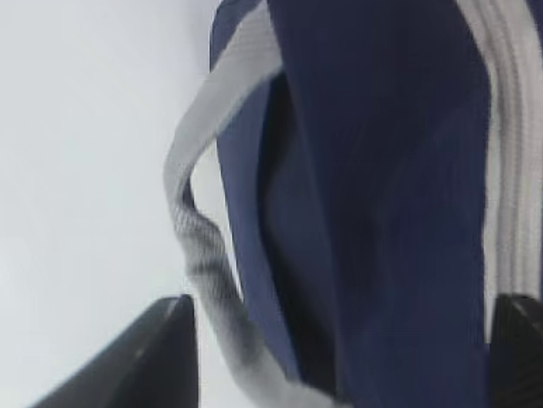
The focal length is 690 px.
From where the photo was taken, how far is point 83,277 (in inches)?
15.37

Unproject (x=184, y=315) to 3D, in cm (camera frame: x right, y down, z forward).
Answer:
(-1.3, 1.7, 11.0)

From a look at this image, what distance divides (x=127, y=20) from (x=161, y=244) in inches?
5.06

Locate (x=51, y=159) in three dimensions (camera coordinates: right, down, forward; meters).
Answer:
(-0.121, -0.025, 0.396)

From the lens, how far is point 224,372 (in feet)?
1.265

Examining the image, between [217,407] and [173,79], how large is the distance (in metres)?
0.182

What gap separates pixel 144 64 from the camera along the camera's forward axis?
1.307 feet

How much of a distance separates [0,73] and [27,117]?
2.9 cm

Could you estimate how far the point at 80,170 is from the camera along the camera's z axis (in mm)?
395

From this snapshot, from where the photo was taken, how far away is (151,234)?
393mm

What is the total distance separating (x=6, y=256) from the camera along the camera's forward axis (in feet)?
1.283

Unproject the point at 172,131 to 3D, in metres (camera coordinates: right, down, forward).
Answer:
(-0.056, -0.041, 0.398)

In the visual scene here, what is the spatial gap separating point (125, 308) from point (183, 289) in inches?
1.26

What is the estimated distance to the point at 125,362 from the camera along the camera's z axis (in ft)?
0.313

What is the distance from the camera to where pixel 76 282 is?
15.36 inches

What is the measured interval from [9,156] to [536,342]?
352mm

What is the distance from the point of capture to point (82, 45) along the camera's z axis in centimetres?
39.9

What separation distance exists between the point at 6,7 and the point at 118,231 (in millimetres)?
141
